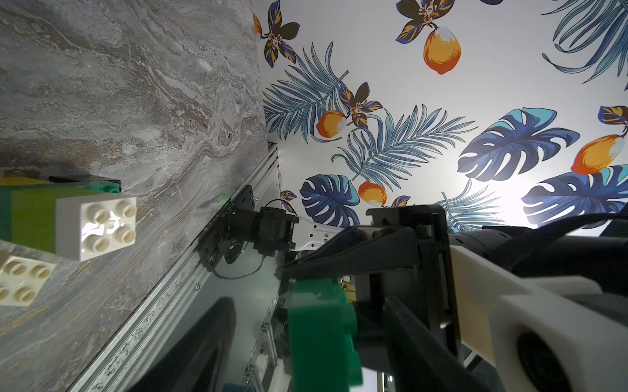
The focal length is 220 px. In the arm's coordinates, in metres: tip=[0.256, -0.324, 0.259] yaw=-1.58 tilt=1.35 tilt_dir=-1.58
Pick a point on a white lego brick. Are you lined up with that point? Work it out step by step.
White lego brick: pixel (95, 219)
Going straight down, the gripper lands at: (309, 310)
Error right in the image ~ 0.016 m (measured in the arm's xy plane; from this camera angle, the point appears left of the landing spot)
Error up in the image ~ 0.014 m
Image right, in the arm's axes = (cos(yaw), sin(yaw)) = (cos(-1.58), sin(-1.58)) = (-0.009, -1.000)
Image up, in the arm's axes = (-sin(yaw), cos(yaw)) = (1.000, -0.009)
Move = error right * image right + error up * image up = 0.016 * (-0.009, -1.000) + 0.014 * (1.000, -0.009) = (0.014, -0.016) m
Goal = tip + move = (0.256, -0.324) + (0.014, -0.016) = (0.270, -0.340) m
Distance to move = sqrt(0.014**2 + (-0.016)**2) = 0.021 m
Lined up (within 0.02 m)? 0.021 >= 0.02, so no
